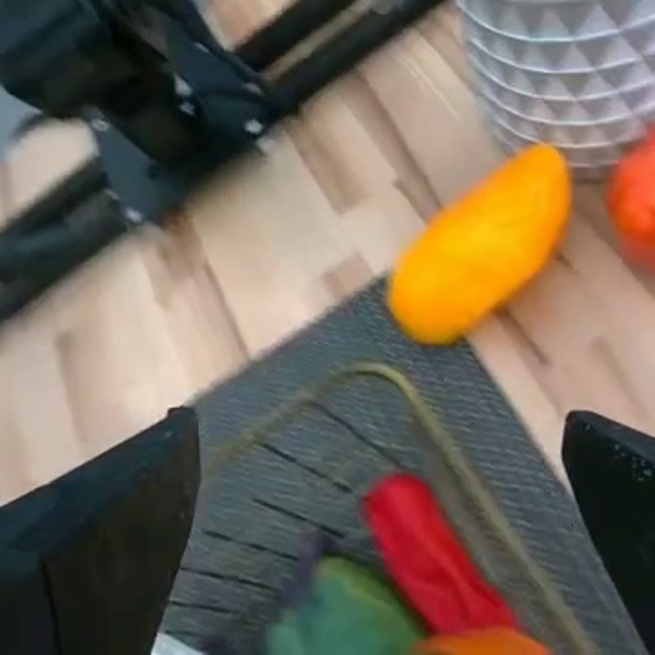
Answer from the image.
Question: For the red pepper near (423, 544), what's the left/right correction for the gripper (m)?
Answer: For the red pepper near (423, 544): 0.029 meters right.

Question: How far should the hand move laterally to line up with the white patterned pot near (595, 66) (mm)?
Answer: Close to 96 millimeters right.

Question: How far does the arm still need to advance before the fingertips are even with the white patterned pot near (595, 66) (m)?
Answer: 0.165 meters or so.

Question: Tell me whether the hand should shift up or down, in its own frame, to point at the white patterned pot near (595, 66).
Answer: Move up.

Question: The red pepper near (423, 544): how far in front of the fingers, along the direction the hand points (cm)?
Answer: Around 11.3 centimeters to go.

